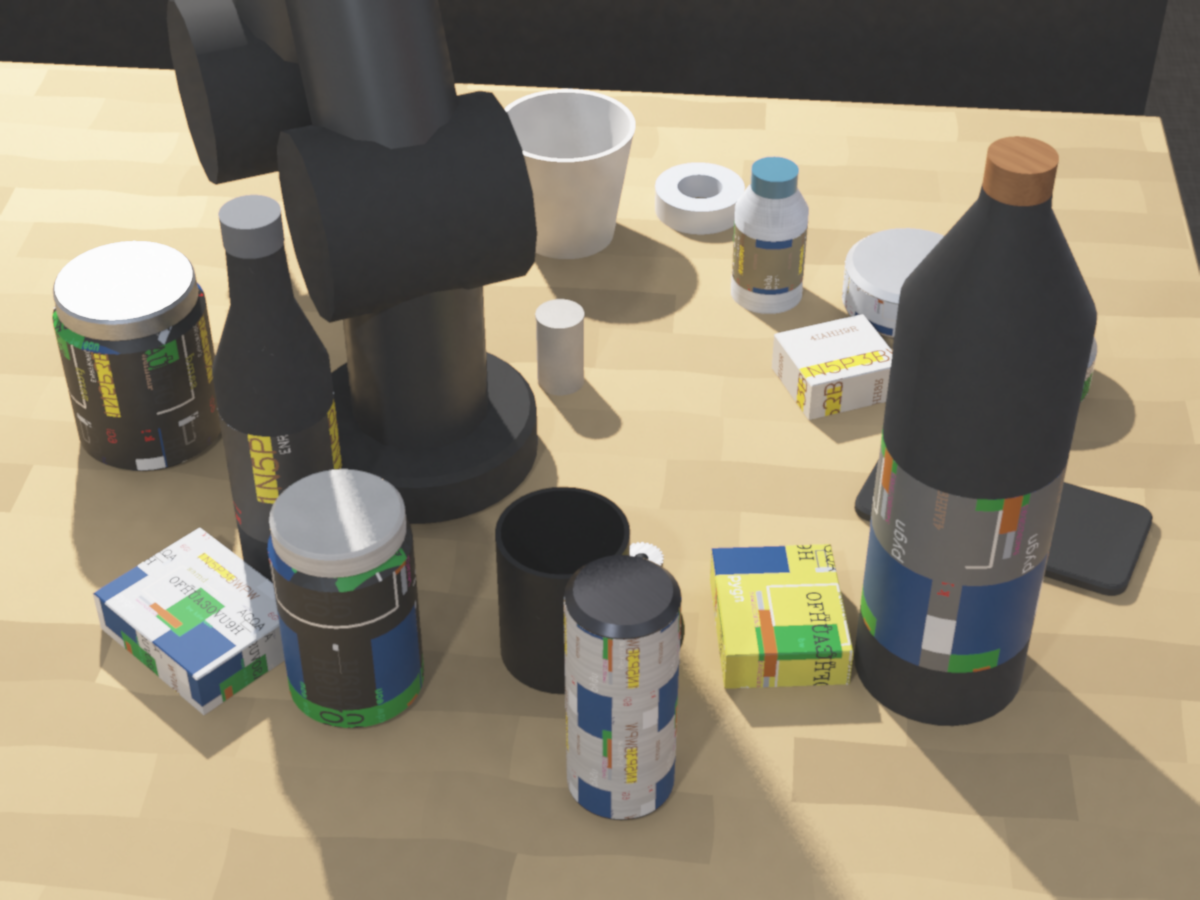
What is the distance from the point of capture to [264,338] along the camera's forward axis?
0.942 m

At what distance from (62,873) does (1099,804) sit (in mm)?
501

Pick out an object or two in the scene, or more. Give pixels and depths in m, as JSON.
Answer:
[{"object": "bottle", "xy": [770, 238], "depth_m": 1.205}]

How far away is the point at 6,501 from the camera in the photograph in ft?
3.619

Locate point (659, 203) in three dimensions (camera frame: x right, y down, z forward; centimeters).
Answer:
(4.1, -17.0, 131.9)

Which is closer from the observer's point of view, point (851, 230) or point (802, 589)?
point (802, 589)

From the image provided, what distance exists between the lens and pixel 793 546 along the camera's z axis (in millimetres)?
1038

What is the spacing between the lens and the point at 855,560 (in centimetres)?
106.6

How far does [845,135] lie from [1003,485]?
23.59 inches

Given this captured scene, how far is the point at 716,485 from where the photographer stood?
3.657ft

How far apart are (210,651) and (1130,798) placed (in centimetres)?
46.6

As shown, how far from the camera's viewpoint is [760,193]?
3.929 ft

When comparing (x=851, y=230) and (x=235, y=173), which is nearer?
(x=235, y=173)

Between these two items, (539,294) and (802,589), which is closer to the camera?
(802,589)

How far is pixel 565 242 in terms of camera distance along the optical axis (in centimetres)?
127.9

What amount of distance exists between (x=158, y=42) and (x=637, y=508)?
729 mm

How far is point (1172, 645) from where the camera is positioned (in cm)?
101.7

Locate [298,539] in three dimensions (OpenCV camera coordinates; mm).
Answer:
(-142, 42, 900)
